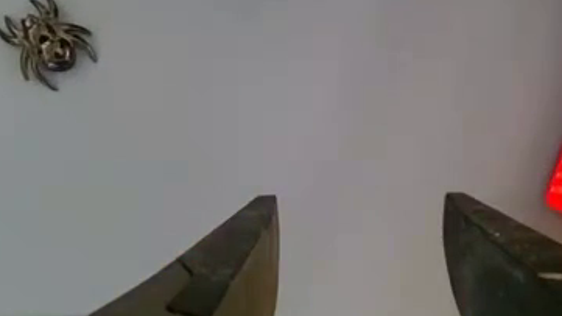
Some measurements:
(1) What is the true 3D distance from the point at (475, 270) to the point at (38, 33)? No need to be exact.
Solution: Straight line: 17 cm.
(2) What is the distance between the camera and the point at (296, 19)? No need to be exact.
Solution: 20 cm from the camera.
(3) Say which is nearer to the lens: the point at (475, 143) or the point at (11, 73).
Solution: I'd say the point at (11, 73).
